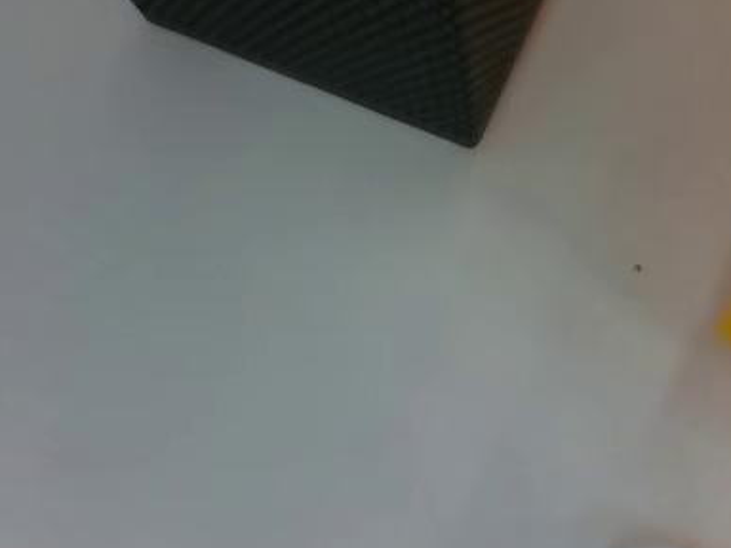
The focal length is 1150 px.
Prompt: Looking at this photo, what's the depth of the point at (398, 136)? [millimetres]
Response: 218 mm

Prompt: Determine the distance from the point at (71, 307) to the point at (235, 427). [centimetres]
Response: 3.9 cm

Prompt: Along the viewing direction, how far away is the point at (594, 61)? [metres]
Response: 0.216 m

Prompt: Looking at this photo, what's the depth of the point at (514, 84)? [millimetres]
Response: 217 mm

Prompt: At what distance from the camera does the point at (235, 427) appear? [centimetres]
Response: 21.3 cm

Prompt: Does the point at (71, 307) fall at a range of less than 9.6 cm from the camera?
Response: no

